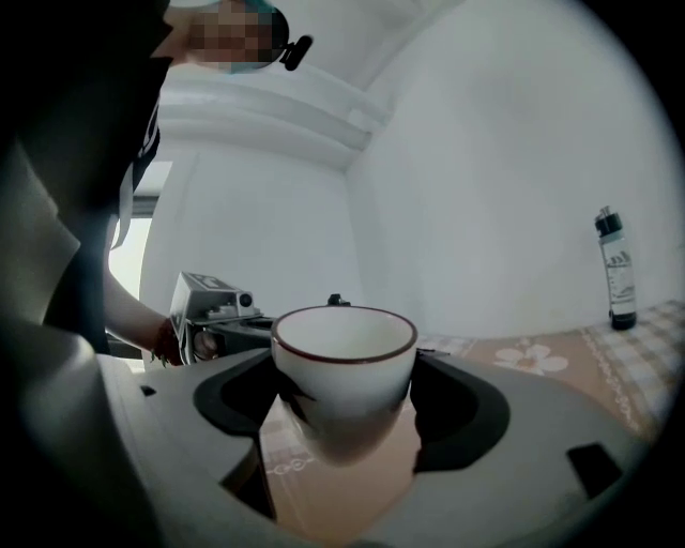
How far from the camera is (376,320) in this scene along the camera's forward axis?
0.336ft

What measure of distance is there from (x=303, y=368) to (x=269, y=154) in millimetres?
1129

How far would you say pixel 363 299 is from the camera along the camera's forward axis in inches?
35.69

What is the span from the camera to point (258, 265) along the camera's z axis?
667mm

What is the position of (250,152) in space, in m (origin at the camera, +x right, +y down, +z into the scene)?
(-0.542, -0.688, 0.740)

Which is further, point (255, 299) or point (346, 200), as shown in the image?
point (346, 200)

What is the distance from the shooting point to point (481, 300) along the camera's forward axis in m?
0.408

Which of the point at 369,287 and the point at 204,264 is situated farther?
the point at 369,287

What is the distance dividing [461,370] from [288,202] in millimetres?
918

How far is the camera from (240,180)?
687 mm

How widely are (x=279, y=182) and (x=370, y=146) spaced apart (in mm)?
577

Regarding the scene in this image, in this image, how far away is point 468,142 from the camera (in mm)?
386

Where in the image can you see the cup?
[343, 348]

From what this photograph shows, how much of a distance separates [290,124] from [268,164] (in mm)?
260

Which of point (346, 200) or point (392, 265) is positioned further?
point (346, 200)

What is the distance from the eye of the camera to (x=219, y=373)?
1.97 inches

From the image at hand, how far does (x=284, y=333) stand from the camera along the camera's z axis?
8.7 cm

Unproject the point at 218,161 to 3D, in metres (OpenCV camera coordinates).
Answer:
(-0.672, -0.587, 0.636)
